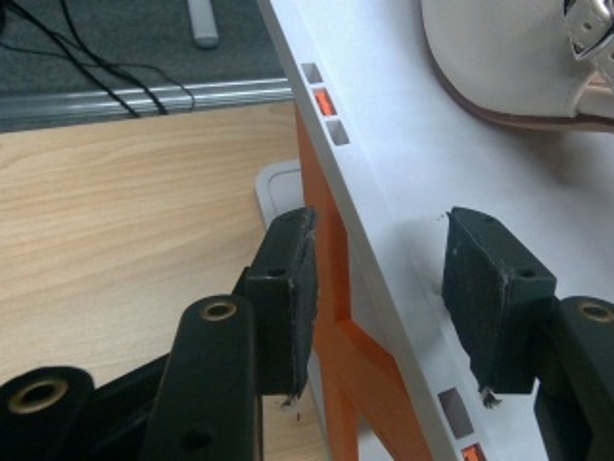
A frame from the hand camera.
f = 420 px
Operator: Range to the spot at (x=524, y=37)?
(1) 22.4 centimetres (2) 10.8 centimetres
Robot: 2
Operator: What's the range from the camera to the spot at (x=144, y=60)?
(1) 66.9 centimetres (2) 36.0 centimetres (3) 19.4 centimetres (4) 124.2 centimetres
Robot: 4
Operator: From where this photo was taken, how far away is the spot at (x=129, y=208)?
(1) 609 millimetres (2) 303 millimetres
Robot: 2
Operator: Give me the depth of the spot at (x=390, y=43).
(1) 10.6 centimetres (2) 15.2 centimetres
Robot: 2
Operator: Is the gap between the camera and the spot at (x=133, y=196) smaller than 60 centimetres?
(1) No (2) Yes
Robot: 2
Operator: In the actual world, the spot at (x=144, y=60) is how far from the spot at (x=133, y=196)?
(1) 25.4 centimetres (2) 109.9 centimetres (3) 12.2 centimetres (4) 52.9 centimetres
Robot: 2
